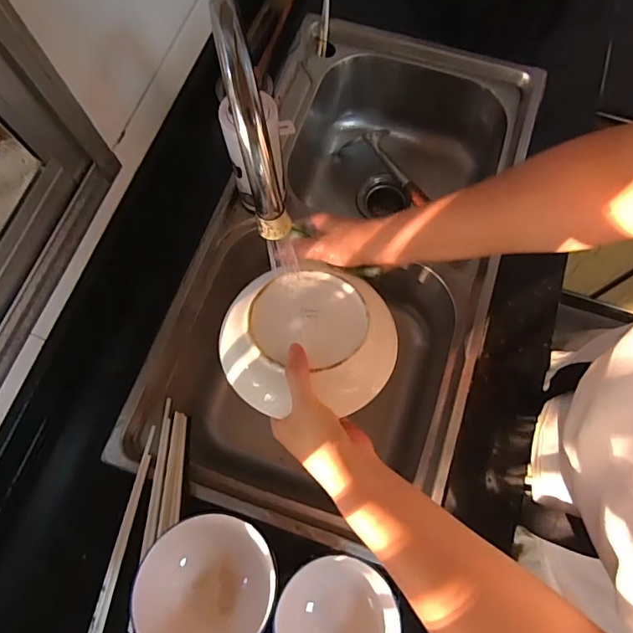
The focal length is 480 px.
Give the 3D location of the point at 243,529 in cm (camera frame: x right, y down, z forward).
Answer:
(-7.0, 20.6, 46.8)

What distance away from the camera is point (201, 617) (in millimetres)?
449

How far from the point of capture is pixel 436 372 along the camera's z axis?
74.9 cm

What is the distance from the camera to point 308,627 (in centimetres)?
47.5

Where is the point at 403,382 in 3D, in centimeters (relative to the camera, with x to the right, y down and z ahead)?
(14.0, 10.3, 75.0)

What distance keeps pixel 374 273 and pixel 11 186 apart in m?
0.452

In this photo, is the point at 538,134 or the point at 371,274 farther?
the point at 538,134

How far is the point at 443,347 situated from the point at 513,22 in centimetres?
83.6

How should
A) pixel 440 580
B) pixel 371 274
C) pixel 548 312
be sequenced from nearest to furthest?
pixel 440 580 → pixel 371 274 → pixel 548 312

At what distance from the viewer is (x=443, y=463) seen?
546 millimetres

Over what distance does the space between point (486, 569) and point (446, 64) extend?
713 millimetres

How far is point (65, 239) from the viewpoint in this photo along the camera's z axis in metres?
0.553

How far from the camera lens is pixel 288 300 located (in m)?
0.470

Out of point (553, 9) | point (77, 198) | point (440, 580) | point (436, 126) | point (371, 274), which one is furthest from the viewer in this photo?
point (553, 9)

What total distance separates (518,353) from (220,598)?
43.2cm

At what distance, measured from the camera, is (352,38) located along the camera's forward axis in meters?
0.775

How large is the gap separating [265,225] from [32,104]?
0.865ft

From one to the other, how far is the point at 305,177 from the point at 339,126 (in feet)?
0.365

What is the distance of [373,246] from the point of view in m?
0.470

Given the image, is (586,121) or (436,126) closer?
(586,121)

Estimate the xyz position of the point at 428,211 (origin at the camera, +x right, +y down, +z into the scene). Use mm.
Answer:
(106, -100, 444)

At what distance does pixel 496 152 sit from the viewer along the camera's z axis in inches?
30.76
